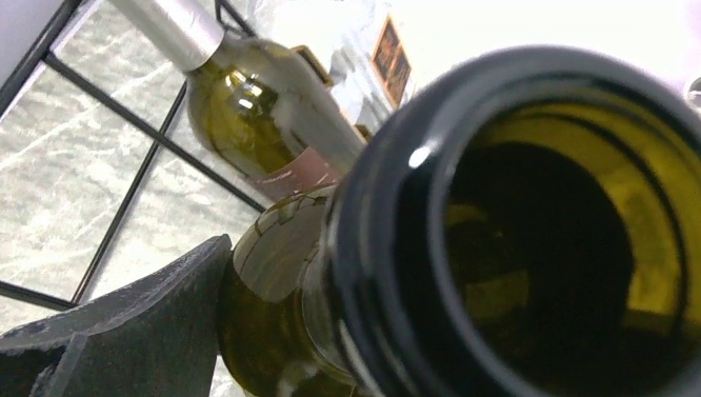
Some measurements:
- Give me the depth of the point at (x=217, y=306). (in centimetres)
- ~13.1 cm.
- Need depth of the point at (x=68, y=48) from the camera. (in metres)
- ~0.387 m.
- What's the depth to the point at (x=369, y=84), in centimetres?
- ~31.6 cm.
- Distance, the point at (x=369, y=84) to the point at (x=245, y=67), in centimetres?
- ~10.9 cm.
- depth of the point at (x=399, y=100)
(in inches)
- ~13.7 in.
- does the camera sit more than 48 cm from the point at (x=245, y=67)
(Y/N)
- N.
